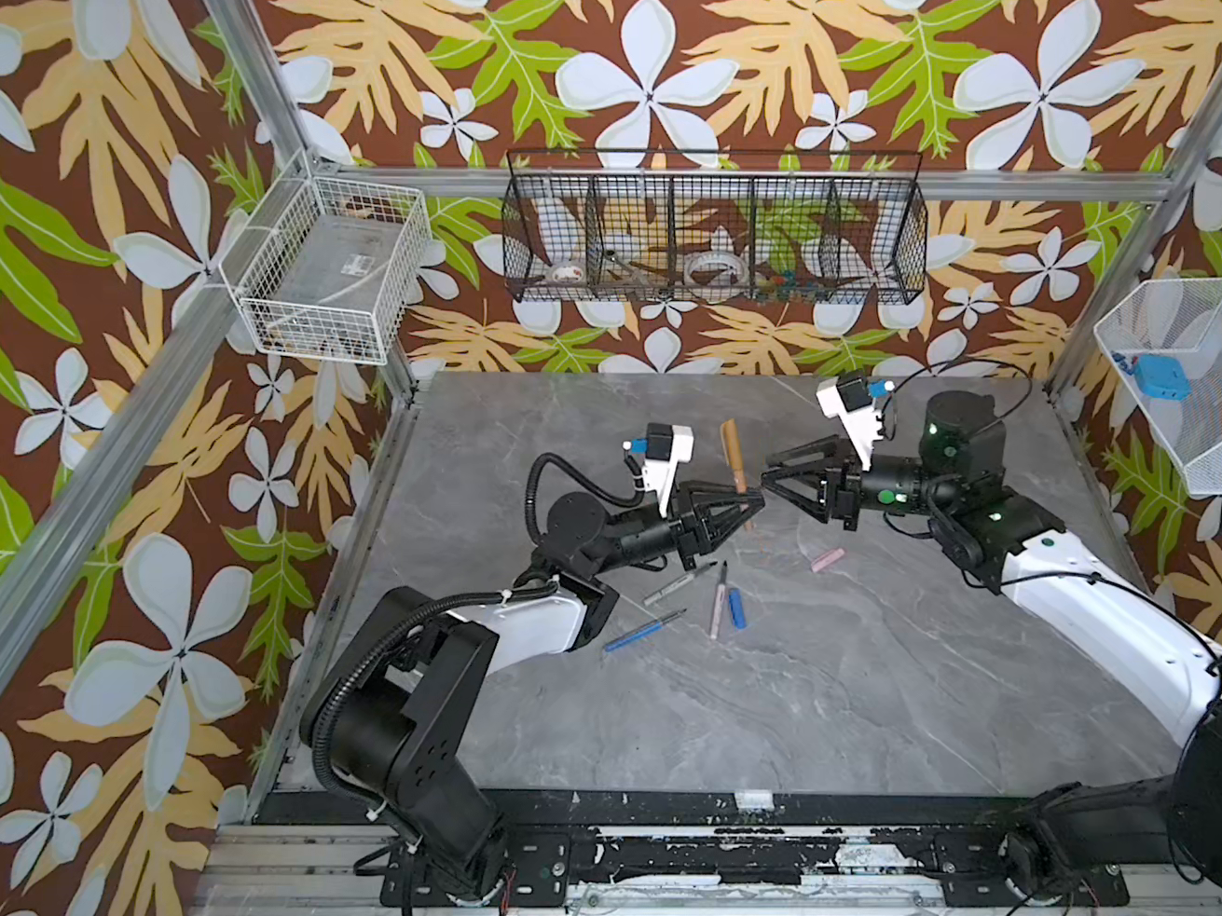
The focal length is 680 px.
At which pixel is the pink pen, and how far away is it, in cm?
(718, 622), 94.0 cm
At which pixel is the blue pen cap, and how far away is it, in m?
(735, 598), 0.963 m
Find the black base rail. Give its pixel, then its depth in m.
(664, 849), 0.773 m
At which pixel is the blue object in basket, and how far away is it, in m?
(1162, 377), 0.871 m
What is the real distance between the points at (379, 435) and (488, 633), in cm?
82.6
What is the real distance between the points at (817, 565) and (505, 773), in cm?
49.5
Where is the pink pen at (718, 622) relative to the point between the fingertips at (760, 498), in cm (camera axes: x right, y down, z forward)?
-3.9, 18.4, 20.2
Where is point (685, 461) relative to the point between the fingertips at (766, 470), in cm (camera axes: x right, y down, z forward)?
-8.5, -0.9, -2.5
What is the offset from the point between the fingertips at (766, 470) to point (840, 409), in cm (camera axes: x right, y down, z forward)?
6.3, -5.9, -6.8
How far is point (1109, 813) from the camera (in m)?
0.559
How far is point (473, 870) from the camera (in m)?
0.650
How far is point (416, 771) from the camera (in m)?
0.459
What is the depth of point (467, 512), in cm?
106.4
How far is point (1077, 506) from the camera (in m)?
1.068
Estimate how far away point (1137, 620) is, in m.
0.494
